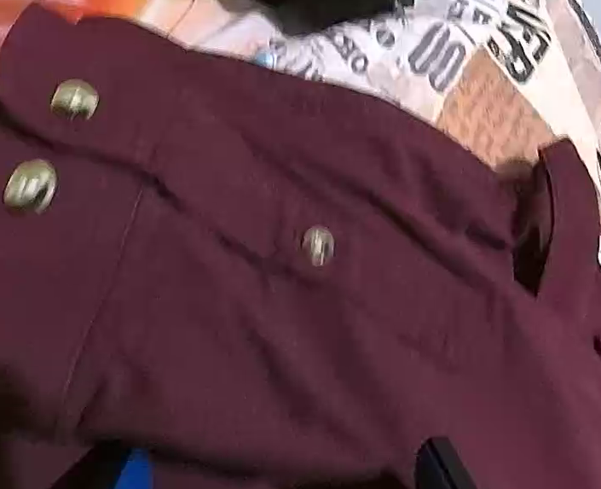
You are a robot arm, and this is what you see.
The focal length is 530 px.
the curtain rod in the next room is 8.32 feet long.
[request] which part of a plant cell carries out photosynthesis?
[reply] the chloroplast
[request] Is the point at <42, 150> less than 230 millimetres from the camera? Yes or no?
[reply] yes
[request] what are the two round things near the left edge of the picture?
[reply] they're shiny buttons on the dark maroon garment.
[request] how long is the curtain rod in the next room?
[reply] 8.32 feet
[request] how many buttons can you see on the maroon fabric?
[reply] there are three buttons in view.
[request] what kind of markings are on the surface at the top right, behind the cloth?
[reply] it has printed dark lettering in different styles on a pale background.
